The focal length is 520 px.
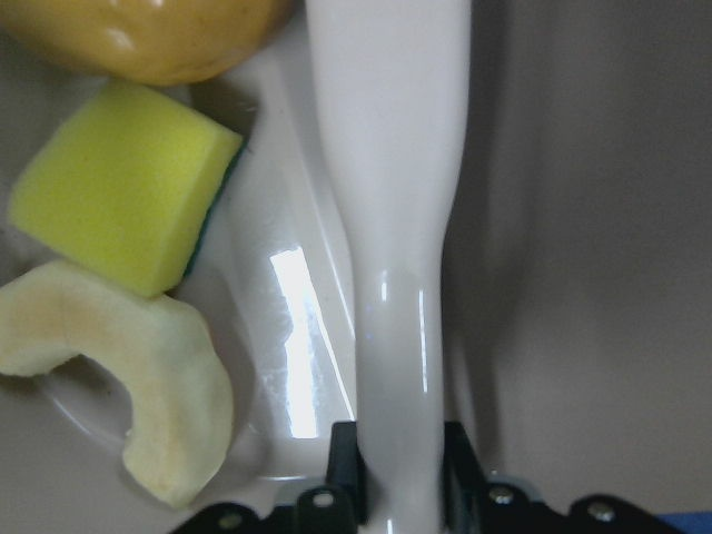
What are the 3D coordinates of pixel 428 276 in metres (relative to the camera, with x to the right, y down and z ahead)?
(0.018, 0.002, 0.127)

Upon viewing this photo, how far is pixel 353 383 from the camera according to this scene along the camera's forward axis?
19.2 centimetres

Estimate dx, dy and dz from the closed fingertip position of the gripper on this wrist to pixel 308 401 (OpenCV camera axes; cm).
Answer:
(-3.1, -0.8, 3.5)

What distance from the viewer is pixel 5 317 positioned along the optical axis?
0.577 feet

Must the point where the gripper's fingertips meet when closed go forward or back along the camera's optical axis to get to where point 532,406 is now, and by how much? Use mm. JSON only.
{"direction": "forward", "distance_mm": 25}

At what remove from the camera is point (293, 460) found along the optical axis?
200mm

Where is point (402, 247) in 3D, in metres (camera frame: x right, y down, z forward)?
(0.011, -0.005, 0.125)

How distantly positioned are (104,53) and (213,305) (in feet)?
0.298

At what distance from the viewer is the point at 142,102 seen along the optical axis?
156mm

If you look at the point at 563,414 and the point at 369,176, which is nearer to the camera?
the point at 369,176

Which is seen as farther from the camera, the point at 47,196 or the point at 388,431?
the point at 47,196

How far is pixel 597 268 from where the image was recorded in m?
0.172

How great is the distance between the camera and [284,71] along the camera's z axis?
6.88 inches

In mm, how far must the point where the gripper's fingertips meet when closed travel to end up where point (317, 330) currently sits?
53

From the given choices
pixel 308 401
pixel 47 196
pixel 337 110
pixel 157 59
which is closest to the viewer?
pixel 337 110

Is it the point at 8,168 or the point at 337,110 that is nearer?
the point at 337,110

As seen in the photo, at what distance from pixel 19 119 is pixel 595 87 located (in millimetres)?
204

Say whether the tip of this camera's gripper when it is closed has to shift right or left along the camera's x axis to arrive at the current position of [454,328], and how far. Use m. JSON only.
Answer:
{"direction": "right", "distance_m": 0.022}

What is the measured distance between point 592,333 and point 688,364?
33 millimetres

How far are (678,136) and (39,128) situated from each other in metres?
0.222

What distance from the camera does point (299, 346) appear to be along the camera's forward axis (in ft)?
0.629

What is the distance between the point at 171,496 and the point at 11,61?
0.551 ft

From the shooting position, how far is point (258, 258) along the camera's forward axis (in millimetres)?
188

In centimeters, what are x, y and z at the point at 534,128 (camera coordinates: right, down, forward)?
(5.7, -4.5, 16.7)

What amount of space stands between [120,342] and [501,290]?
0.427 feet

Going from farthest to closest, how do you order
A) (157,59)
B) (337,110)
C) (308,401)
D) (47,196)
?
1. (308,401)
2. (47,196)
3. (157,59)
4. (337,110)

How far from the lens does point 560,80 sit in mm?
163
